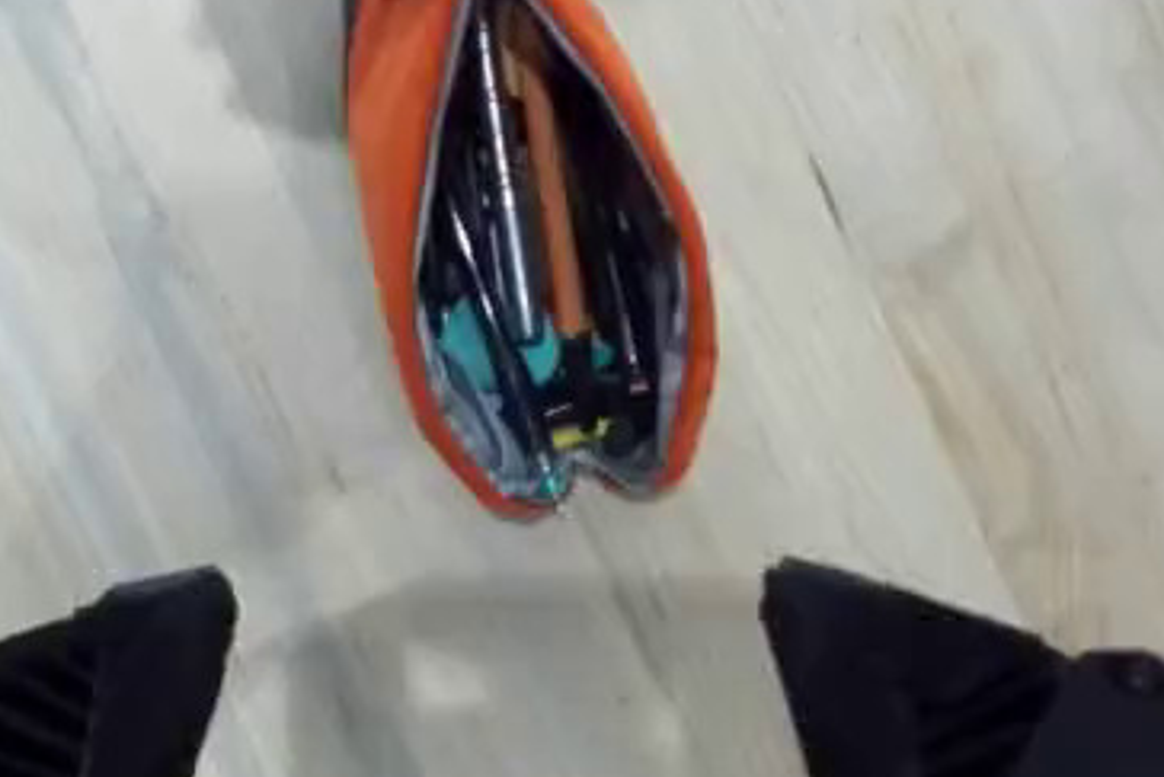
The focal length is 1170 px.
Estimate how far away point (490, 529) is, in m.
0.435
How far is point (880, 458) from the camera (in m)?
0.438
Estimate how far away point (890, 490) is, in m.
0.438
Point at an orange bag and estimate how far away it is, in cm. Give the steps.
Pixel: (471, 23)
Edge pixels: (373, 249), (687, 189)
Apparent size = sqrt((687 - 373)^2 + (249 - 189)^2) = 320 px
Actual size ≈ 9.3 cm
Depth = focal length * actual size / apparent size = 1170 * 9.3 / 320 = 34.0 cm
